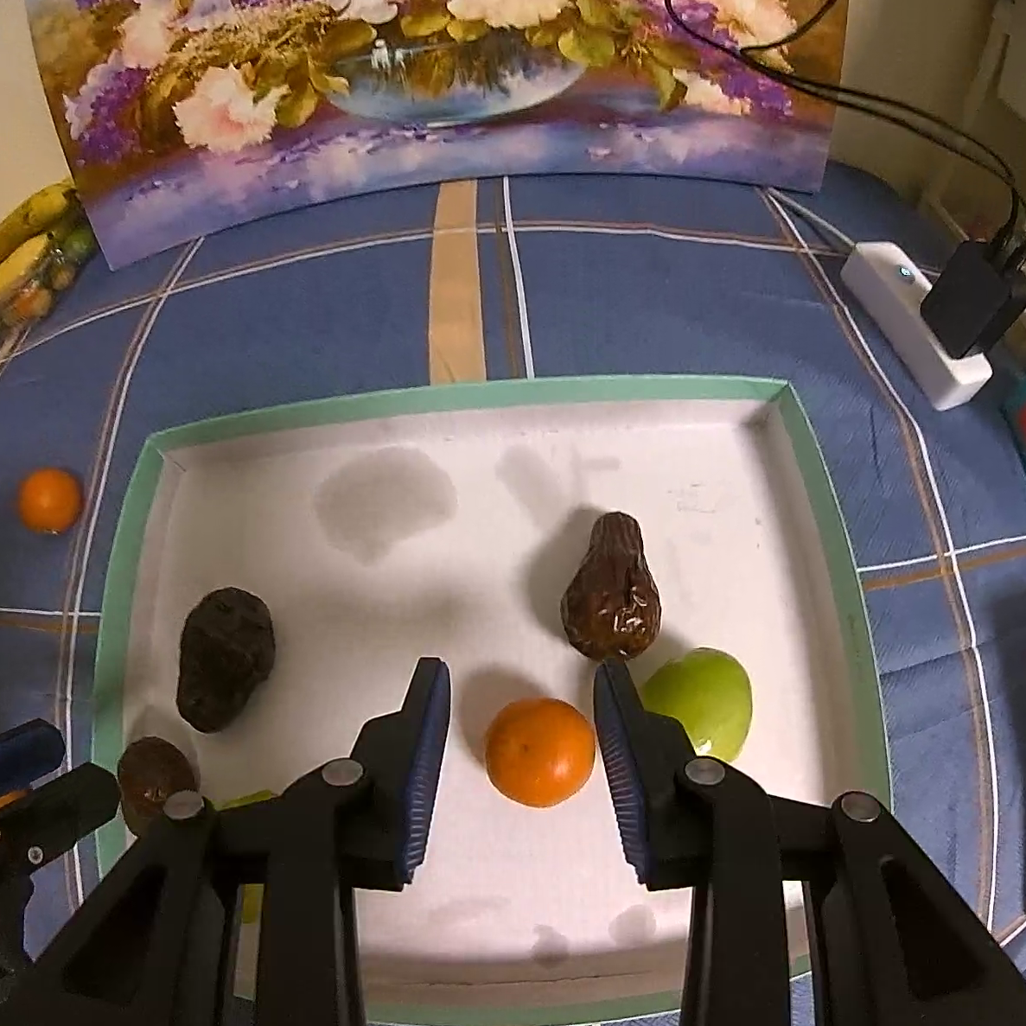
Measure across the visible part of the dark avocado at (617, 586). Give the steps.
Real size ≈ 3.1 cm
Edge pixels: (560, 603), (651, 576)
Apparent size = √((651 − 560)² + (603 − 576)²) = 95 px
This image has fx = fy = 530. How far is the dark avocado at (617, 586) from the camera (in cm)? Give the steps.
Depth = focal length × real size ÷ apparent size = 530 × 3.1 ÷ 95 = 17.3 cm
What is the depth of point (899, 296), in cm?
23.2
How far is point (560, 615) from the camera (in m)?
0.194
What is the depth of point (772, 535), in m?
0.204
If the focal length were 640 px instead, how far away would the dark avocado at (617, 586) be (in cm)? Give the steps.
Depth = focal length × real size ÷ apparent size = 640 × 3.1 ÷ 95 = 20.9 cm
